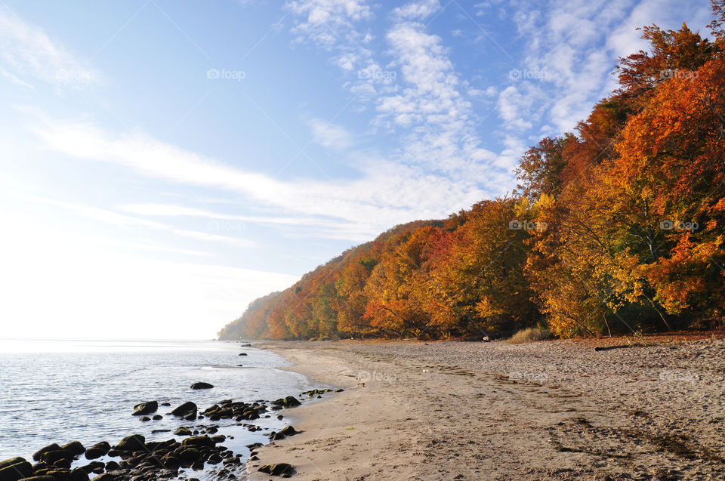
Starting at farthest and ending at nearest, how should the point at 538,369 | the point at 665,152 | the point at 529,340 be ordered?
the point at 529,340 → the point at 665,152 → the point at 538,369

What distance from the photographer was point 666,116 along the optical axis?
21.1 meters

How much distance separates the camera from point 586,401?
38.9ft

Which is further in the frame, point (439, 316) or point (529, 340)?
point (439, 316)

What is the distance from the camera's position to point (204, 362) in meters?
51.8

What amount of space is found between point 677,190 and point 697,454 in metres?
19.7

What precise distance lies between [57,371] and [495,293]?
1918 inches

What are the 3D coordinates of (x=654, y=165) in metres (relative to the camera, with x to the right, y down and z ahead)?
(17.79, -4.56, 23.31)

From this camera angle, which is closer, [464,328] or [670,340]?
[670,340]

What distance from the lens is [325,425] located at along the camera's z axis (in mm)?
12883

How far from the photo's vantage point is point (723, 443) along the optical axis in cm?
722

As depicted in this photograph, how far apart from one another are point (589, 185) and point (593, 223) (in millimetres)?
4515

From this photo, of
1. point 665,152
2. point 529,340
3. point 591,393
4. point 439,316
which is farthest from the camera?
point 439,316

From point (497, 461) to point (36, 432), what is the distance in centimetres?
1800

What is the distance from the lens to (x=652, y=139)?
2214 centimetres

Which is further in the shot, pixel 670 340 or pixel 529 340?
pixel 529 340

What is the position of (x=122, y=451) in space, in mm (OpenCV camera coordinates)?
(-7398, 6524, 11805)

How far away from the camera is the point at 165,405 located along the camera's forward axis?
20.1 m

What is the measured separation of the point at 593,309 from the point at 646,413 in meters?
20.4

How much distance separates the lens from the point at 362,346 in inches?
2175

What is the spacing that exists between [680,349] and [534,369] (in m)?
6.70

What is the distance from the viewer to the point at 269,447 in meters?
10.7

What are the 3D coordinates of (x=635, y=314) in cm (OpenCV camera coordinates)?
(1864, 505, 2612)
